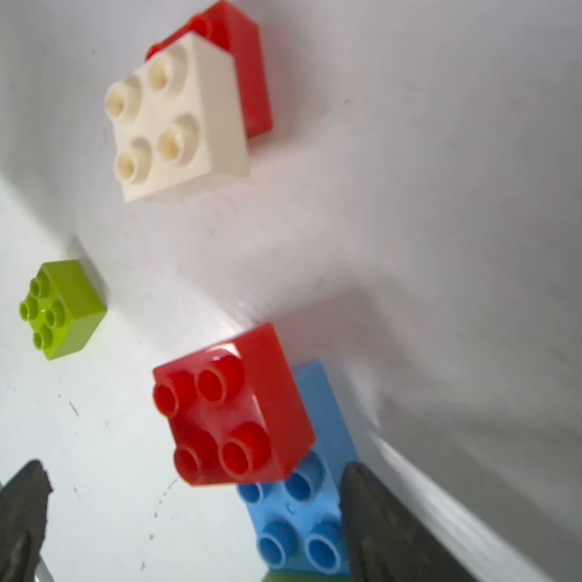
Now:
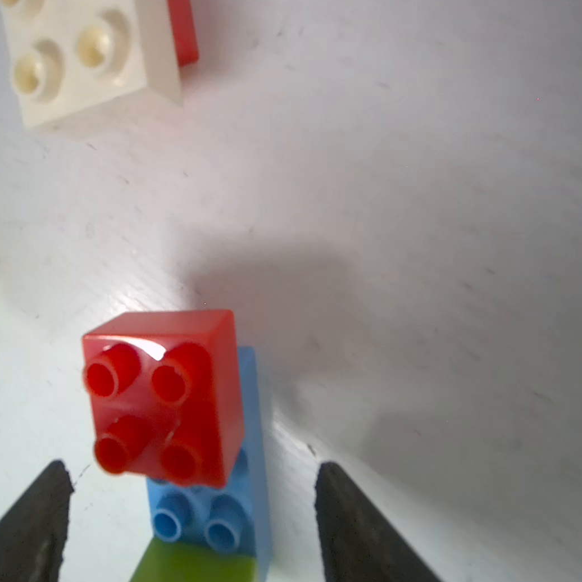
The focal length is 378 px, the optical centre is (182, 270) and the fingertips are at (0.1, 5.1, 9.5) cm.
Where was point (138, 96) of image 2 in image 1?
[206, 177]
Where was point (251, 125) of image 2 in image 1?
[319, 183]
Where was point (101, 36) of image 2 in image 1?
[177, 135]
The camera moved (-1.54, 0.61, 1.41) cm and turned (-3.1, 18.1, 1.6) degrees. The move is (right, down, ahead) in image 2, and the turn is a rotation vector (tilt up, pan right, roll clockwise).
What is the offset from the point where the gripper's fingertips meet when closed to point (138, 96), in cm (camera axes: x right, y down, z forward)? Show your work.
In image 1: (206, 177)
Lens distortion: small
With the camera's turn undone = (206, 177) rotated by (3.1, -18.1, -1.6) degrees = (81, 153)
Shift in x = 81 − 138 = -57 px
Pixels from centre = 81 − 182 = -101 px
Depth = (focal length × move right − pixels from centre × move ahead) / shift = (378 × (-1.54) − (-101) × 1.41) / (-57) = (-582.12 − (-142.41)) / (-57) = -439.71 / (-57) = 7.7 cm
Right of the camera ≈ -0.9 cm
Down from the camera ≈ -3.3 cm
From the fingertips = (right, down, depth) − fingertips = (-0.9, -3.3, 7.7) − (0.1, 5.1, 9.5) = (-1.0, -8.4, -1.8) cm
Would the fingertips close on that exact spot? no
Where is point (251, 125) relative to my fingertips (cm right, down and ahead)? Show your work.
In image 1: (319, 183)
Lens distortion: small
With the camera's turn undone = (319, 183) rotated by (3.1, -18.1, -1.6) degrees = (192, 165)
Shift in x = 192 − 251 = -59 px
Pixels from centre = 192 − 182 = 10 px
Depth = (focal length × move right − pixels from centre × move ahead) / shift = (378 × (-1.54) − 10 × 1.41) / (-59) = (-582.12 − 14.1) / (-59) = -596.22 / (-59) = 10.1 cm
Right of the camera ≈ 1.9 cm
Down from the camera ≈ -3.6 cm
From the fingertips = (right, down, depth) − fingertips = (1.9, -3.6, 10.1) − (0.1, 5.1, 9.5) = (1.8, -8.7, 0.6) cm
Would the fingertips close on that exact spot? no
